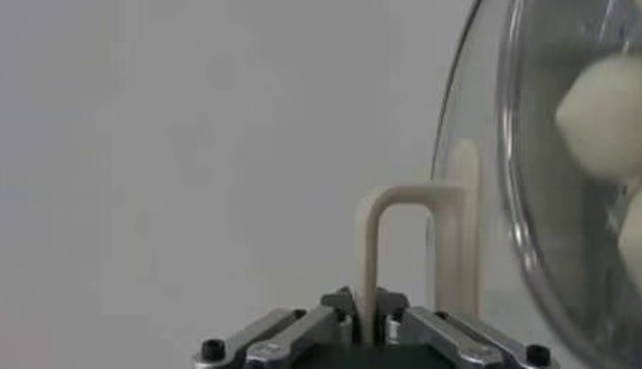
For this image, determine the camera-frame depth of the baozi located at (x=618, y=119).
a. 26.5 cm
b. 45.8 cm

a

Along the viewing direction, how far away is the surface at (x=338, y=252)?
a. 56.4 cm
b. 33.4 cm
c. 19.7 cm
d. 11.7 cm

a

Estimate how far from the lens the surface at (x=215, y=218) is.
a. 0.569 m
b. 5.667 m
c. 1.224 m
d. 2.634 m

a

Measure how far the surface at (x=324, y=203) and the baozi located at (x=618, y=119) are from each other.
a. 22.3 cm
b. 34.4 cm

b

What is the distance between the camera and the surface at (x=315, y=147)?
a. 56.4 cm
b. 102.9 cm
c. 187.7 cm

a

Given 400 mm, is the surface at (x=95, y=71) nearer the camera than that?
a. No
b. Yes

a

